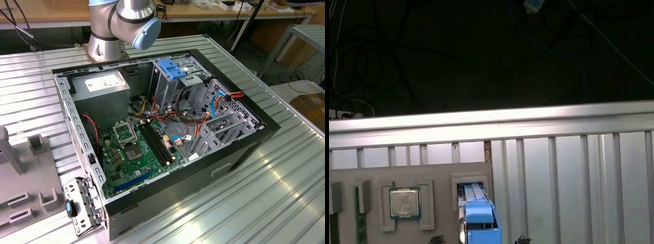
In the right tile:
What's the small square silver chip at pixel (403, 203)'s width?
~1.3 inches
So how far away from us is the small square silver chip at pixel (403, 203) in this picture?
~11.4 inches
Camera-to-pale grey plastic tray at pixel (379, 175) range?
~11.9 inches
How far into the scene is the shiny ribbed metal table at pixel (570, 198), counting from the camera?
~12.1 inches
